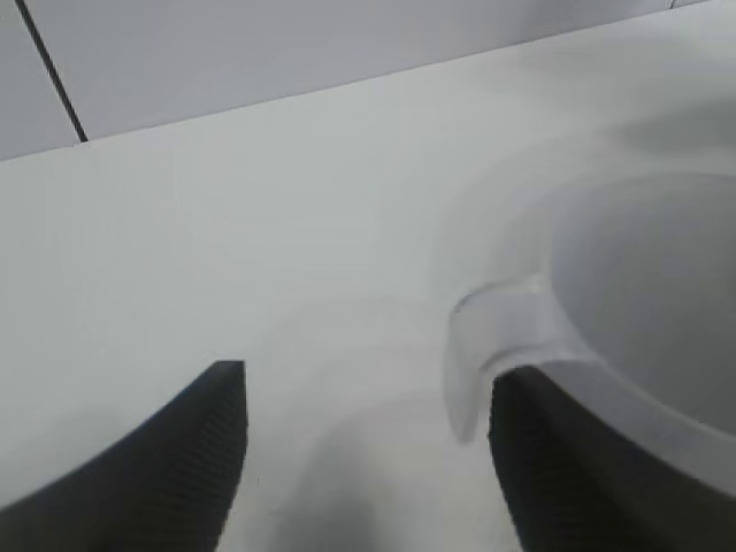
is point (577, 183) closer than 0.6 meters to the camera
Yes
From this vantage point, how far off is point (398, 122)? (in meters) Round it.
0.32
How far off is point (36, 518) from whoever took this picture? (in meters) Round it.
0.07
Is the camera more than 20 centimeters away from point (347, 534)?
No
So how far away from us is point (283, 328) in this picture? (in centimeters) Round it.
22
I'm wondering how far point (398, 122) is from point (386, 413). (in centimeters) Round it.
18
